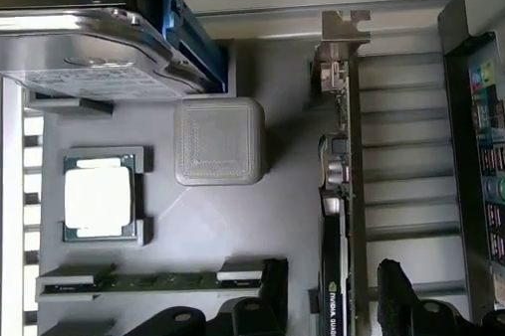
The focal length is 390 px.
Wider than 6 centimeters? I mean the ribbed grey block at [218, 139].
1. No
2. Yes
1. No
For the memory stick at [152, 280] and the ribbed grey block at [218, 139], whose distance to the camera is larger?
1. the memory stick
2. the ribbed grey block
1. the memory stick
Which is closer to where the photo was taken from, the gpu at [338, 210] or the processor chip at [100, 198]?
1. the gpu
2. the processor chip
1. the gpu
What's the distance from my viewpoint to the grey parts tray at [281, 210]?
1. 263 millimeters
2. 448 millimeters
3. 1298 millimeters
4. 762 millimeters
1. 263 millimeters
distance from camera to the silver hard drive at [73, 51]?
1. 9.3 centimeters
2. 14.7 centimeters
2. 14.7 centimeters
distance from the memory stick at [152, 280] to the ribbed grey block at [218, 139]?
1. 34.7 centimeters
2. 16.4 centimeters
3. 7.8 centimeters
2. 16.4 centimeters
